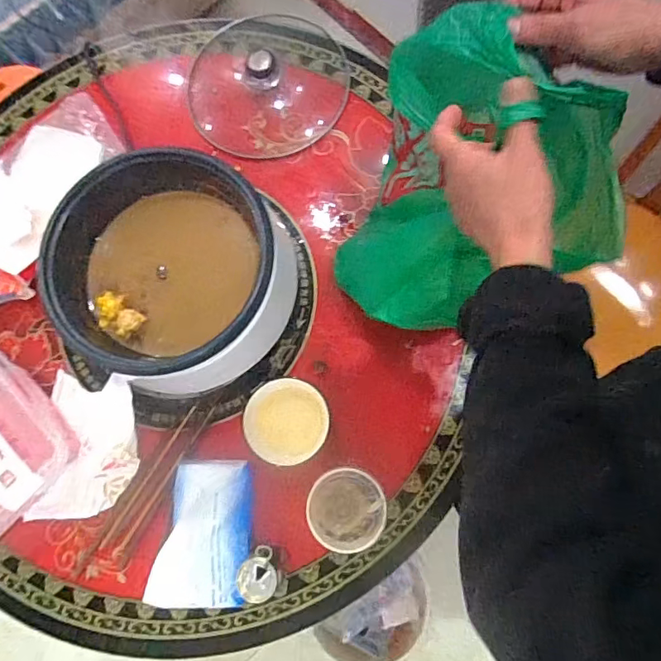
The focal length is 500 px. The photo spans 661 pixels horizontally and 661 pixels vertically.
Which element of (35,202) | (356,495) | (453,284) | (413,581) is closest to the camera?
(453,284)

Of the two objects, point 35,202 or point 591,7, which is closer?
point 591,7

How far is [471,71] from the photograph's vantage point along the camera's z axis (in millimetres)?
399

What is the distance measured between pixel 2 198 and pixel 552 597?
82.6 centimetres

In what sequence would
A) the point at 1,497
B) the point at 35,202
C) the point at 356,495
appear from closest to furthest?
1. the point at 356,495
2. the point at 1,497
3. the point at 35,202

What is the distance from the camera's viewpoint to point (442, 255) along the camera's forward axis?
18.87 inches

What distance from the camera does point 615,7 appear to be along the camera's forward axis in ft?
1.166

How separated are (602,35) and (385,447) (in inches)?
19.71

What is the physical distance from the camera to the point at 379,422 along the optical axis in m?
0.671

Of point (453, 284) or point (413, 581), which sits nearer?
point (453, 284)

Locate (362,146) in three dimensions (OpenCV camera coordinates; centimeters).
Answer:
(4.9, -27.6, 73.9)

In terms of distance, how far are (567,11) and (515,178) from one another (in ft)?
0.487

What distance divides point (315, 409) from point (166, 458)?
21.5 centimetres

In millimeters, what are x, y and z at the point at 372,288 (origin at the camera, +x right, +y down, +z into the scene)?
(50, -50, 586)

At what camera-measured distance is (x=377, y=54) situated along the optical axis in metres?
1.520

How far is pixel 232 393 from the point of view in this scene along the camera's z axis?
2.323 ft

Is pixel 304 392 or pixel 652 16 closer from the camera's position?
pixel 652 16

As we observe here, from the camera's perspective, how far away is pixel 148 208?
2.199 ft

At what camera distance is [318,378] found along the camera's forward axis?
2.235 ft

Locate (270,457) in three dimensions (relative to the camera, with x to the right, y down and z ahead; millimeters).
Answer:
(-72, 155, 619)

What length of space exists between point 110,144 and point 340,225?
0.351m

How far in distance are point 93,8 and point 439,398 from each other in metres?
1.283

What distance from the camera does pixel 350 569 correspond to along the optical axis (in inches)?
25.14
